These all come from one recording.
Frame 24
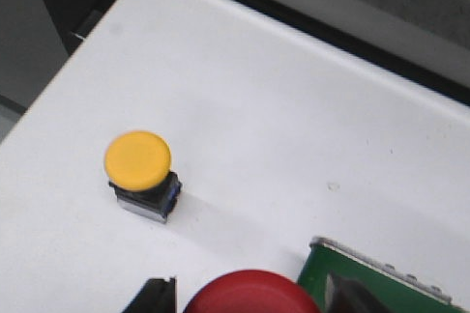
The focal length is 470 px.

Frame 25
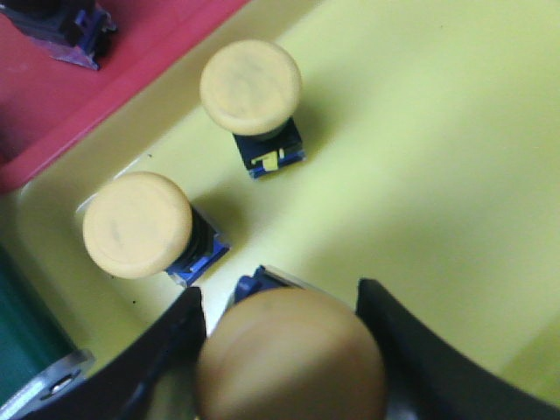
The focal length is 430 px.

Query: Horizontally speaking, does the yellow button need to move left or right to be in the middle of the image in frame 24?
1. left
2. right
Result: 2. right
